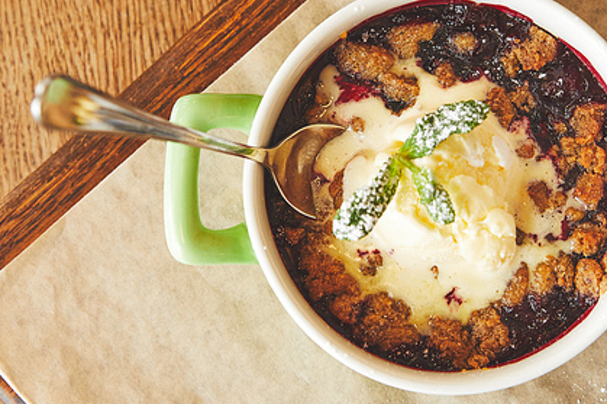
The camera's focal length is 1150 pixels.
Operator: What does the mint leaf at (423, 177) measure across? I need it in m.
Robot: 0.028
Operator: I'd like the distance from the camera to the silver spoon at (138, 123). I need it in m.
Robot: 0.317
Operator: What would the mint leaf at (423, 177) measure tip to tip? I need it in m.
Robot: 0.062
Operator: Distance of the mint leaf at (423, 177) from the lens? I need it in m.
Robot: 0.371
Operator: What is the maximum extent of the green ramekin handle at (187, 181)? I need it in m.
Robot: 0.056
